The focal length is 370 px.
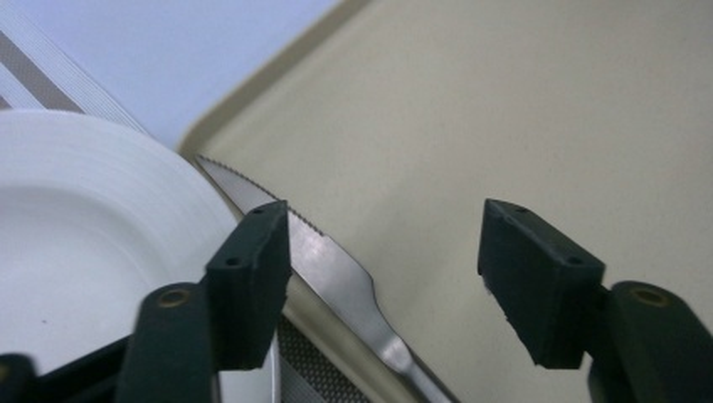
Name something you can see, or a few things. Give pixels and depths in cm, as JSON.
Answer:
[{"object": "beige tray", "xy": [523, 126], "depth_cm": 17.6}, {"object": "white glossy round plate", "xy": [79, 244], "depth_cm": 14.5}, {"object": "serrated steel table knife", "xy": [325, 267], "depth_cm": 15.0}]

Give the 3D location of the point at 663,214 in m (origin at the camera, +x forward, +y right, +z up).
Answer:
(0.161, 0.136, -0.005)

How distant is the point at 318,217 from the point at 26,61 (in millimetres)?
185

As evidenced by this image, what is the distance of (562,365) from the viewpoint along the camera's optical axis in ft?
0.238

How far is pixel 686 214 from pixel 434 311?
0.122m

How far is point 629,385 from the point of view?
5.8 centimetres

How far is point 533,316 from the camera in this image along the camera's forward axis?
0.076 meters

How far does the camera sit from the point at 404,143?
0.173 m

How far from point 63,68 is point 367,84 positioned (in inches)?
6.43

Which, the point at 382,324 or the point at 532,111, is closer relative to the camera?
the point at 382,324

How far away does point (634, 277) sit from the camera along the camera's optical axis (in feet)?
0.496

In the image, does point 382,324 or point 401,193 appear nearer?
point 382,324

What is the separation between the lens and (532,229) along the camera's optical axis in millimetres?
81

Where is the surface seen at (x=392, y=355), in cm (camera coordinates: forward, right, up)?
(13.8, 1.4, -5.8)

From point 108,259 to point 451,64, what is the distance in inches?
7.12

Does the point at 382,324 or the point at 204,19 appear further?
the point at 204,19

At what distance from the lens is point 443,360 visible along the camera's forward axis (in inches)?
5.50

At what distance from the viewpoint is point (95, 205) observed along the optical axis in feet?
0.460
